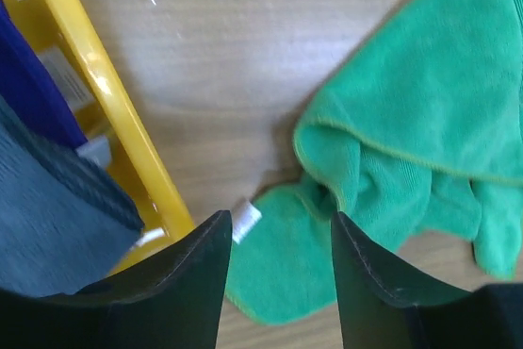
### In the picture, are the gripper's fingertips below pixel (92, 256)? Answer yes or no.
No.

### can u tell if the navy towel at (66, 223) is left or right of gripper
From what I can see, left.

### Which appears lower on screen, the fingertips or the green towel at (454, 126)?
The fingertips are lower in the picture.

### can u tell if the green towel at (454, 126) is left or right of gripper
From what I can see, right.

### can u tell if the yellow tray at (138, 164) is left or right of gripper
From what I can see, left.

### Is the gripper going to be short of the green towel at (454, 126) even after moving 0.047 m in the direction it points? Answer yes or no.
yes

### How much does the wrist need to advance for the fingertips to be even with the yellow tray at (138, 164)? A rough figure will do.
1 in.

